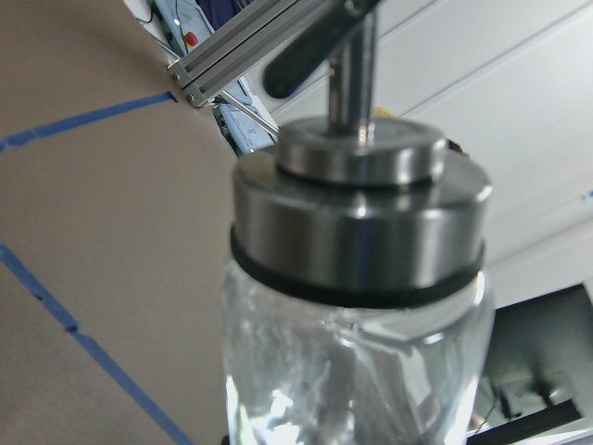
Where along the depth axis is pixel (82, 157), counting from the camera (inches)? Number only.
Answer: 14.5
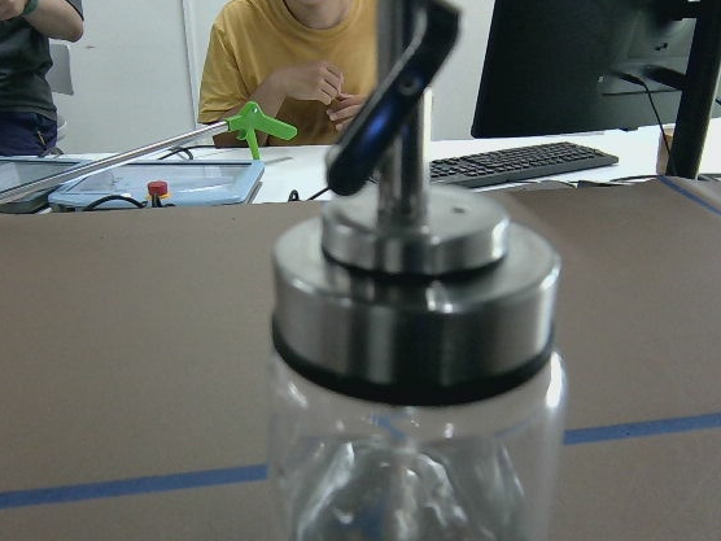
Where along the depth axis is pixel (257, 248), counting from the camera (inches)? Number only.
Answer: 21.0
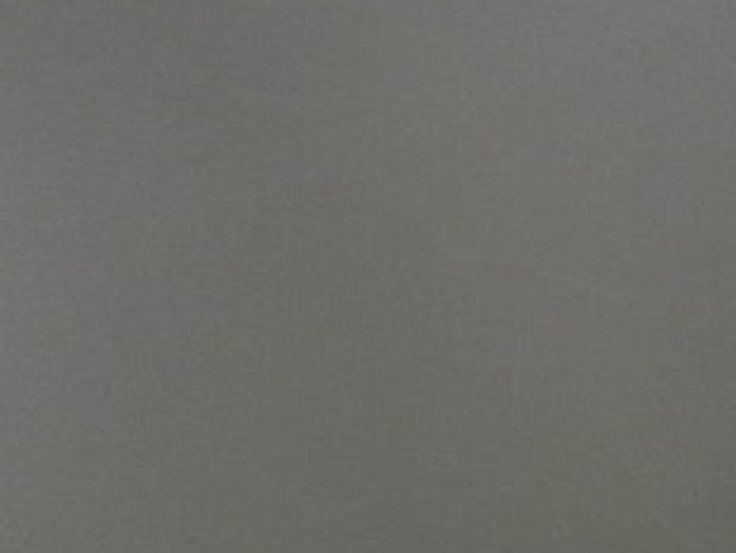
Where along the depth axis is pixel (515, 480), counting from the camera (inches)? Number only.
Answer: 14.6
